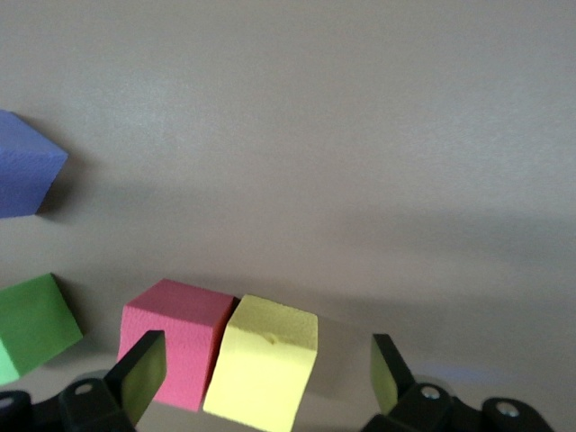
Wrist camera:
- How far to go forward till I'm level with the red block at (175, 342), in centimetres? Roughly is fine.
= 5
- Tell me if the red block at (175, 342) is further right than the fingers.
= no
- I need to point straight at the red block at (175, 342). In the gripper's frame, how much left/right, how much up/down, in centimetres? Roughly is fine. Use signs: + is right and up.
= -6, -2
